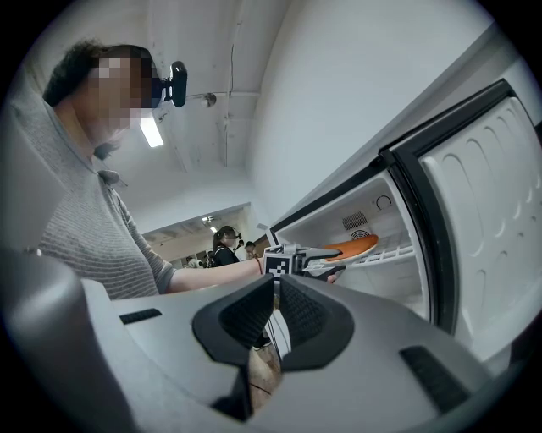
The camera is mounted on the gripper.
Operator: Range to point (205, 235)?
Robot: about 4.90 meters
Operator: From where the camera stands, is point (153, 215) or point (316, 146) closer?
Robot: point (316, 146)
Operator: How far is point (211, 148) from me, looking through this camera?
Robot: about 2.36 meters
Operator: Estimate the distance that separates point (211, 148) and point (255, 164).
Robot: about 1.04 meters
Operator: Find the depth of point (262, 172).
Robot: about 2.17 meters
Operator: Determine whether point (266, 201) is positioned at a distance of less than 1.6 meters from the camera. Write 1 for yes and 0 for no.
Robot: 0
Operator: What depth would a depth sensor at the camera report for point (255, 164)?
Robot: about 2.38 meters
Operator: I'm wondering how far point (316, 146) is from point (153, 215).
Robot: about 2.99 meters
